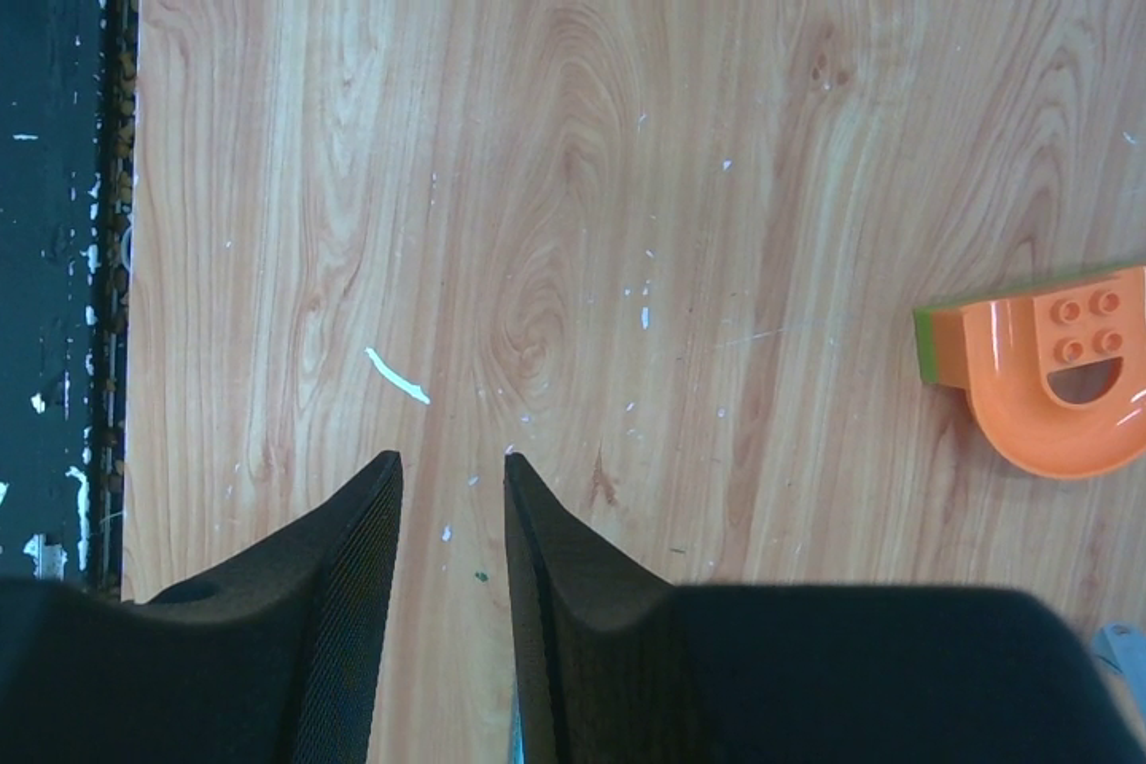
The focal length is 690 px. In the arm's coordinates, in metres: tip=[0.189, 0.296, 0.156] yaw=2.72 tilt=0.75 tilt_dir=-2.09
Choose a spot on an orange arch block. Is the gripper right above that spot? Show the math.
Orange arch block: at (1001, 341)
Spot straight below the gripper: (436, 383)
Error right in the image ≈ 0.226 m
Error up in the image ≈ 0.019 m
Image right, in the arm's axes = (cos(yaw), sin(yaw)) = (cos(2.72), sin(2.72)) = (-0.912, 0.409)
Image up, in the arm's axes = (-sin(yaw), cos(yaw)) = (-0.409, -0.912)
Move = error right × image right + error up × image up = 0.226 × (-0.912, 0.409) + 0.019 × (-0.409, -0.912) = (-0.214, 0.075) m
Goal = tip + move = (0.189, 0.296) + (-0.214, 0.075) = (-0.025, 0.371) m
Length of the move = √((-0.214)² + 0.075²) = 0.227 m
Lined up (within 0.02 m)? 0.227 ≥ 0.02, so no
